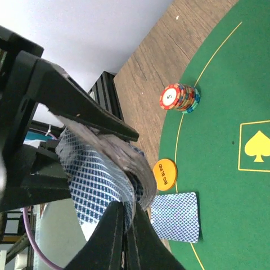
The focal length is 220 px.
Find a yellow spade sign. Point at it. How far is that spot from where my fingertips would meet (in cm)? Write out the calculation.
Where the fingertips would meet: pixel (124, 214), depth ≈ 9.5 cm
Yellow spade sign: pixel (259, 147), depth ≈ 23.8 cm
Forward = object depth − fingertip depth = 23.8 − 9.5 = 14.3 cm
Right of the fingertips ≈ 15.0 cm
Down from the fingertips ≈ -2.0 cm
Total distance = √(forward² + right² + down²) = √(14.3² + 15.0² + (-2.0)²) = 20.8 cm
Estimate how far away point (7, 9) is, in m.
0.468
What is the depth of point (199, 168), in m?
0.293
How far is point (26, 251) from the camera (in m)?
0.770
